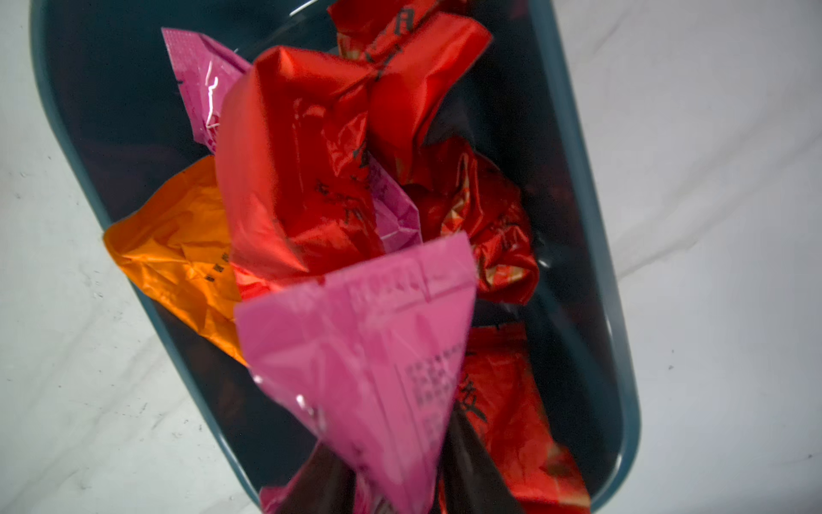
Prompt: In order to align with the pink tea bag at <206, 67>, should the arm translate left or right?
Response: left

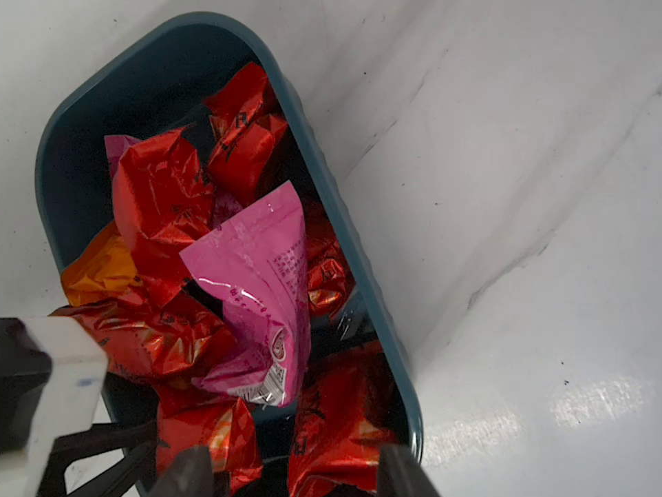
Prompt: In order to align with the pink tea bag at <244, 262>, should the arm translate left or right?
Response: left

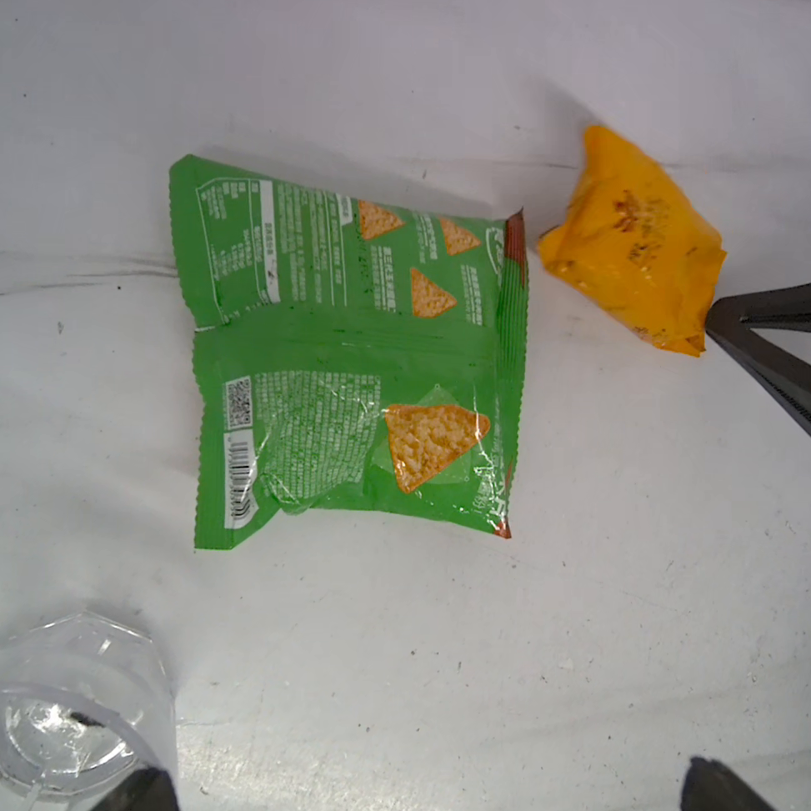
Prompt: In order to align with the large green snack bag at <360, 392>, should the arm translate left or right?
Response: left

